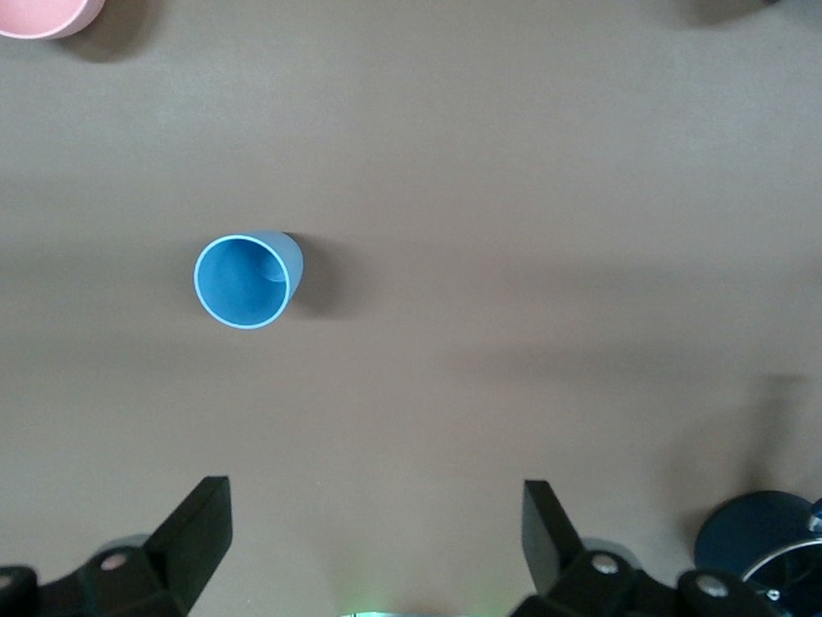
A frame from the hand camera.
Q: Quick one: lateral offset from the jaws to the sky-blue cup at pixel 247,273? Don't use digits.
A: left one hundred forty-eight millimetres
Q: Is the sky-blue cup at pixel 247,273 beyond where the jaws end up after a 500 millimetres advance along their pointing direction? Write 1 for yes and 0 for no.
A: 0
